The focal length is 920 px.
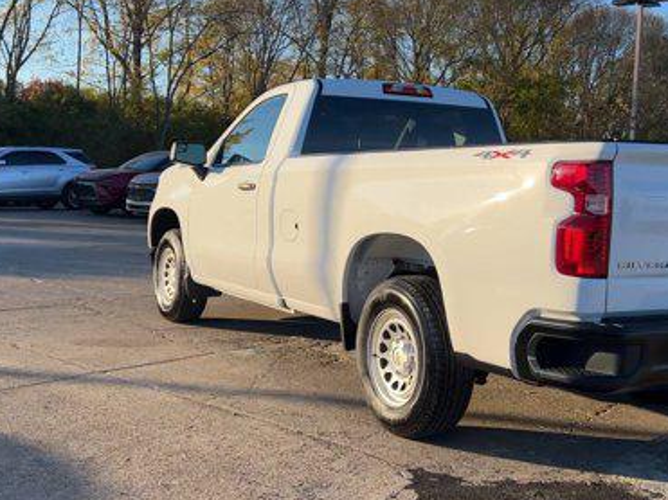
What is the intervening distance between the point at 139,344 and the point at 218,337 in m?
0.69

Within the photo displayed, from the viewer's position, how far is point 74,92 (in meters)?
35.8

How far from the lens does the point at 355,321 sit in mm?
5890

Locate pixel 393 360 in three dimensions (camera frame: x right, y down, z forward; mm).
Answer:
(340, 631, 5260)

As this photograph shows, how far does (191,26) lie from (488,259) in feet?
112

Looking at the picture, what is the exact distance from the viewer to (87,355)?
6944 mm

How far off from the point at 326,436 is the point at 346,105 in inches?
101

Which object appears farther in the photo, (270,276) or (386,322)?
(270,276)

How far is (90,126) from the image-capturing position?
1343 inches

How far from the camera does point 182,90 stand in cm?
4152

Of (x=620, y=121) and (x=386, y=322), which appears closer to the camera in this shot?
(x=386, y=322)

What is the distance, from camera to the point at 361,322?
543 cm

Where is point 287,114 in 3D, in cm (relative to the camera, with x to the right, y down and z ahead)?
(-34, -98, 668)

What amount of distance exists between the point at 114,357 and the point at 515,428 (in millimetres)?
3091

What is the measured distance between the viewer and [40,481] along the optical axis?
4.46 m

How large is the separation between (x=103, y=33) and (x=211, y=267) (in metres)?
32.4

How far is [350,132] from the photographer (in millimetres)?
6647

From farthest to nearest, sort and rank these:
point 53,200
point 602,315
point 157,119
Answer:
point 157,119 > point 53,200 > point 602,315

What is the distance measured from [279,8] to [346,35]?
12.1 feet

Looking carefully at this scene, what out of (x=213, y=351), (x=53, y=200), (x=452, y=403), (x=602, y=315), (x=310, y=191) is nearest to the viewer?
(x=602, y=315)

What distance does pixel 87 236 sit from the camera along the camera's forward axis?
1641 cm

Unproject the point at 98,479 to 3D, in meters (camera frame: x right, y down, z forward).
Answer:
(-1.12, 1.09, 4.49)

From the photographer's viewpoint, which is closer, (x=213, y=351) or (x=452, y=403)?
(x=452, y=403)
